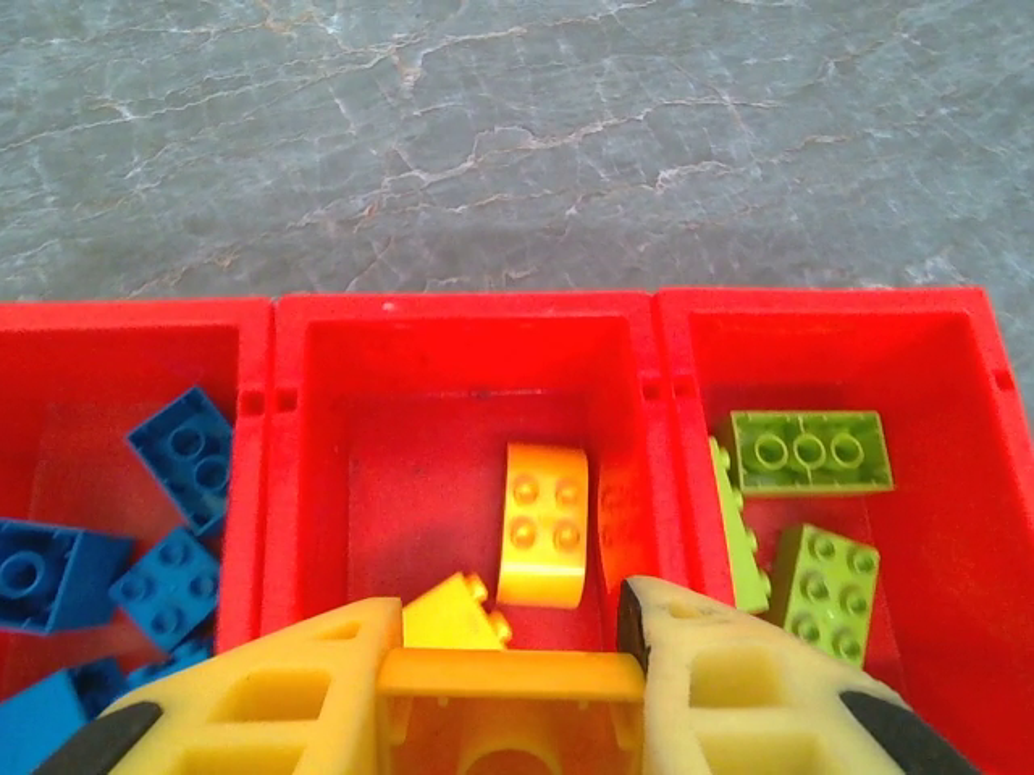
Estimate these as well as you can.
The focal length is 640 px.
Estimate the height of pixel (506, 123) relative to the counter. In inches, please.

0.0 inches

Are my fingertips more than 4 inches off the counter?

Yes

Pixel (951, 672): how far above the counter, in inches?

1.2 inches

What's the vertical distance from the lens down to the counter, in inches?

10.4 inches

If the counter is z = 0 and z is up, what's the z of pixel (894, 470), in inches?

1.0 inches

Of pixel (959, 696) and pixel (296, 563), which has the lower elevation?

Pixel (959, 696)

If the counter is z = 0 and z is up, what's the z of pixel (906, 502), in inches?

1.1 inches

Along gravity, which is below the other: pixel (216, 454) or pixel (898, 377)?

Pixel (216, 454)

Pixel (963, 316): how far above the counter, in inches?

3.0 inches

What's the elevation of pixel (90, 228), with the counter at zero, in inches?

0.0 inches

